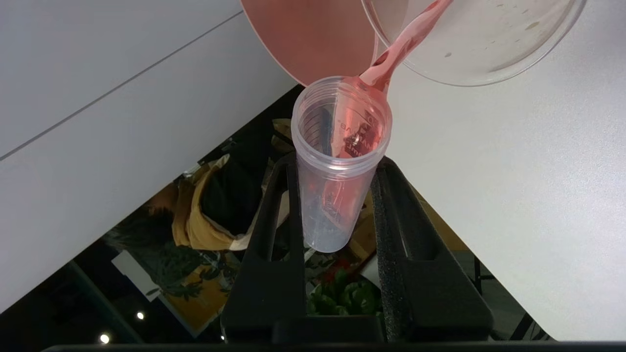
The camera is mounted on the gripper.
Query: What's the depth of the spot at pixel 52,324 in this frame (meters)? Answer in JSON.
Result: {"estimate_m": 2.70}
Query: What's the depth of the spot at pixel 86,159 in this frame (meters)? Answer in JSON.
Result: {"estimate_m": 0.43}
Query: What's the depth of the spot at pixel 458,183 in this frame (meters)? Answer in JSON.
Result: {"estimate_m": 0.34}
